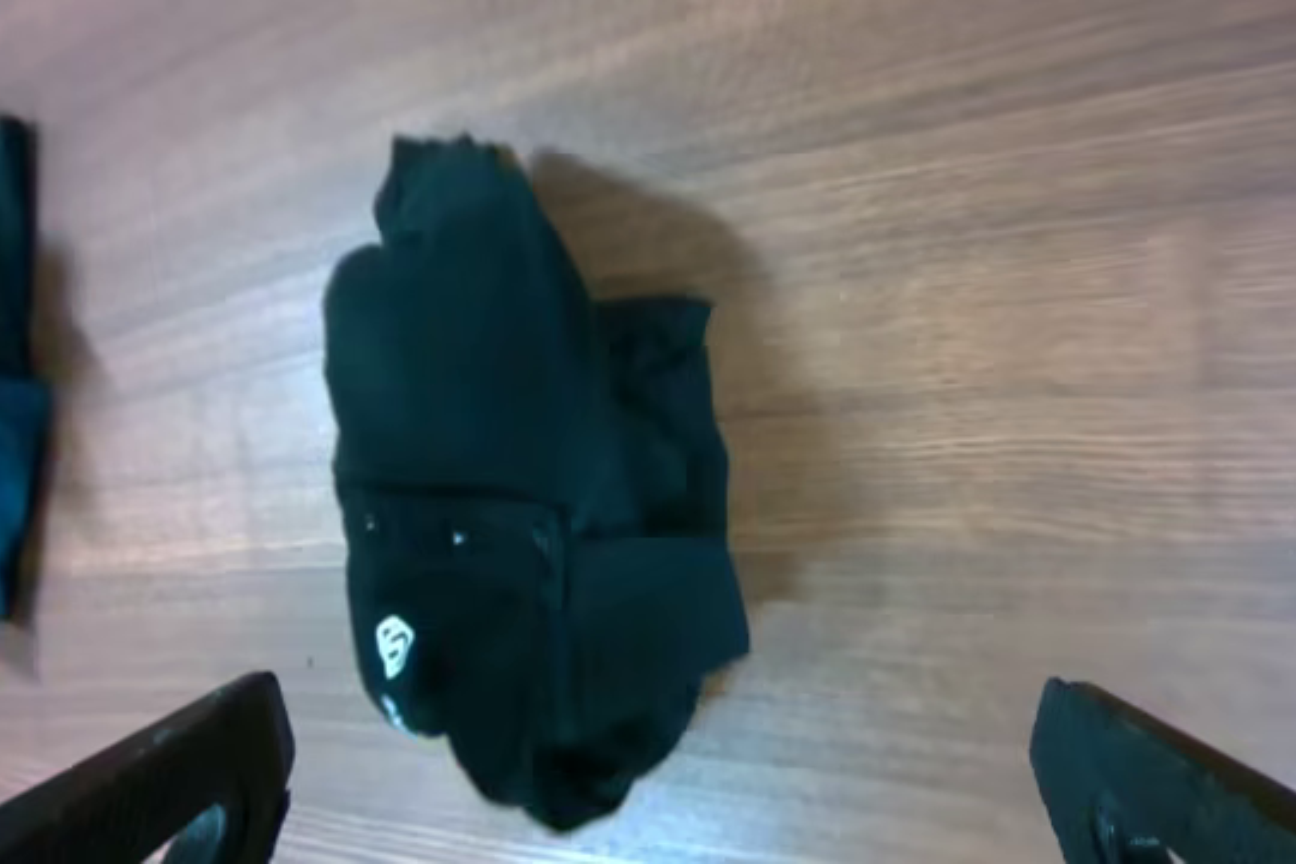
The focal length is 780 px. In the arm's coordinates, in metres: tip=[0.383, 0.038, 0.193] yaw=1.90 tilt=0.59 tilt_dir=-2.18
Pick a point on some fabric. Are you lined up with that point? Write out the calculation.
Fabric: pixel (534, 459)
Where the gripper would land: (887, 545)
Gap right in the picture ≈ -0.111 m
Gap up in the picture ≈ 0.031 m
Picture right, in the arm's axes = (cos(yaw), sin(yaw)) = (cos(1.90), sin(1.90)) = (-0.323, 0.946)
Picture up, in the arm's axes = (-sin(yaw), cos(yaw)) = (-0.946, -0.323)
Move = gap right × picture right + gap up × picture up = -0.111 × (-0.323, 0.946) + 0.031 × (-0.946, -0.323) = (0.007, -0.115) m
New position = tip + move = (0.383, 0.038) + (0.007, -0.115) = (0.390, -0.077) m
Length of the move = √(0.007² + (-0.115)²) = 0.115 m
Lined up (within 0.02 m)? 0.115 ≥ 0.02, so no
